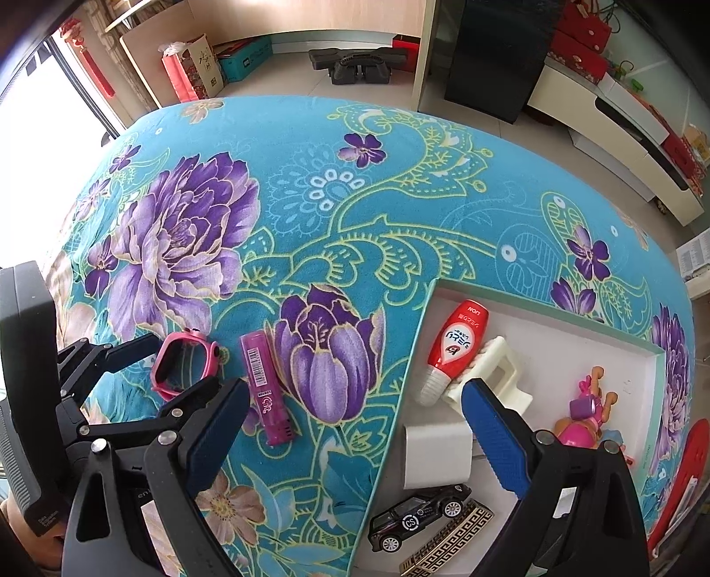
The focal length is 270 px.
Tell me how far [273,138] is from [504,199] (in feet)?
0.767

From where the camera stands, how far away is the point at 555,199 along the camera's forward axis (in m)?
0.204

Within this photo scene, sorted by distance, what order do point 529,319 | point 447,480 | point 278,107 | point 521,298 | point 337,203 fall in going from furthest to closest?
1. point 278,107
2. point 337,203
3. point 529,319
4. point 521,298
5. point 447,480

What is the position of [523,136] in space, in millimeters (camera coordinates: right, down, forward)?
(697, -693, 794)

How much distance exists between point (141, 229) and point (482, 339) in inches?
13.29

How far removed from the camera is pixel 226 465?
0.160 meters

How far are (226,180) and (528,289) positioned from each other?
0.289m

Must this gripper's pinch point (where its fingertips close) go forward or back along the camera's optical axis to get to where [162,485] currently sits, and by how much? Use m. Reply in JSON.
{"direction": "back", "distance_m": 0.083}

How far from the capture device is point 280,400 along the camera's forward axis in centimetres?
17.0

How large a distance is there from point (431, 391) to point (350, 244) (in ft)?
0.392

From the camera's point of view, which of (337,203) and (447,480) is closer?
(447,480)

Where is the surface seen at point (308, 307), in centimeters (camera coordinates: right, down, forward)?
(-3.3, 0.1, 19.3)

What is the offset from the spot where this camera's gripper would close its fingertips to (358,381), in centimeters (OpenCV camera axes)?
(0.2, 1.5, 5.0)

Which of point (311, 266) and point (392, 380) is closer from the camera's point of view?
point (392, 380)

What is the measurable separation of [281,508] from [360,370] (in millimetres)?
122

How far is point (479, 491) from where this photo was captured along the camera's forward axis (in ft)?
0.487

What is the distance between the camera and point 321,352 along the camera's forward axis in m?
0.186

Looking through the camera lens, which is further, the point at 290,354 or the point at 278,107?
the point at 278,107

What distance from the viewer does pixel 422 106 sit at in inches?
32.44

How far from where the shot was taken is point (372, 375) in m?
0.180

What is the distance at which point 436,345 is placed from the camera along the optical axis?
168 mm

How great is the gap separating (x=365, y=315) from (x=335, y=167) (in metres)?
0.134

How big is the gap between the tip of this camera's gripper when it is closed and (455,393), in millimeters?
61

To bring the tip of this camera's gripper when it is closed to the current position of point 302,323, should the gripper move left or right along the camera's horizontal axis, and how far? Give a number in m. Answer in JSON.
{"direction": "left", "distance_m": 0.037}

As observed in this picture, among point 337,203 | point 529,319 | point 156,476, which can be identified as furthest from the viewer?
point 337,203

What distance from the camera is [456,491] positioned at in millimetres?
128

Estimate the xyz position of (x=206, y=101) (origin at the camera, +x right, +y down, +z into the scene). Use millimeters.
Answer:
(-219, -302, 274)
